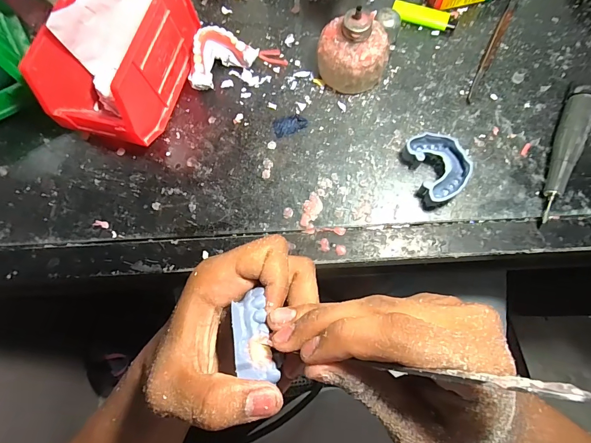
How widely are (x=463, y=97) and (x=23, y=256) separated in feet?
1.62

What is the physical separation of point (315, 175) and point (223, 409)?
9.75 inches

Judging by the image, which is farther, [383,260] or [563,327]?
[563,327]

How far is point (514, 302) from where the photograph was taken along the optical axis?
3.062ft

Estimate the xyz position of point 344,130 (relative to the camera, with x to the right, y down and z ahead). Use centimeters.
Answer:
(5.4, -10.0, 37.4)

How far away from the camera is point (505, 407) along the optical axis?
0.16 metres

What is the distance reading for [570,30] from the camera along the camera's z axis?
37.9 centimetres

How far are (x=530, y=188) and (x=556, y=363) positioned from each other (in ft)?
2.96

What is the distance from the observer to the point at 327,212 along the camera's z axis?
0.35m

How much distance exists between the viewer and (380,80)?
0.38 meters

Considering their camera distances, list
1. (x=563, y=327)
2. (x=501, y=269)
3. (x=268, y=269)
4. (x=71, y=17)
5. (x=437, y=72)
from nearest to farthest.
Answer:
(x=268, y=269) → (x=71, y=17) → (x=437, y=72) → (x=501, y=269) → (x=563, y=327)

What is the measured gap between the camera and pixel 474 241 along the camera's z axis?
1.096ft

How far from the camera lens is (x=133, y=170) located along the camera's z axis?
15.04 inches

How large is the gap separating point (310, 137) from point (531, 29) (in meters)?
0.29

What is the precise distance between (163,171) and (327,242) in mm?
192

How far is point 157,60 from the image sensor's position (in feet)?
1.18

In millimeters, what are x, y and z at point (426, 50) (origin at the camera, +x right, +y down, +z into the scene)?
(153, -201, 391)

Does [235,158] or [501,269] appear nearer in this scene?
[235,158]

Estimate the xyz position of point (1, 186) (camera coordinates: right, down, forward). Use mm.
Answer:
(-314, -38, 387)

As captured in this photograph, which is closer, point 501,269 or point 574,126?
point 574,126

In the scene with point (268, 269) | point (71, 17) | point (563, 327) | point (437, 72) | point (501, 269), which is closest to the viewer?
point (268, 269)

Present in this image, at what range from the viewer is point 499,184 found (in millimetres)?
343

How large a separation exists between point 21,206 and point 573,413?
4.153 ft
